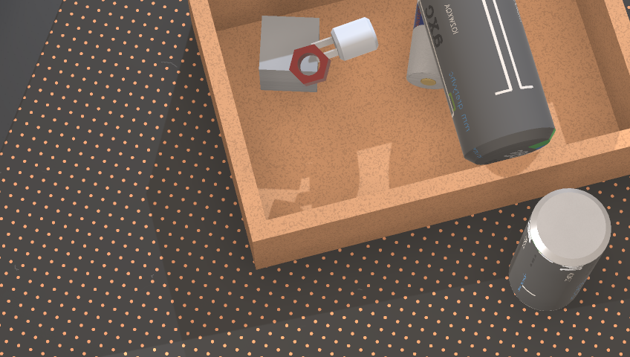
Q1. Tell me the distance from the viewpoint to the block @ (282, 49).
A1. 1.24m.

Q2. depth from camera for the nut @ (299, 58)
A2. 1.21m.

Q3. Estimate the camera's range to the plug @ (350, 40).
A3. 1.22m.

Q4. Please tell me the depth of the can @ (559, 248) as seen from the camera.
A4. 1.10m.

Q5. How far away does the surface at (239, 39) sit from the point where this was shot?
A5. 1.28m.

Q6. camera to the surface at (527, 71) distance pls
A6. 1.19m.

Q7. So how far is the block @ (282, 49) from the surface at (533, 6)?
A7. 0.20m.

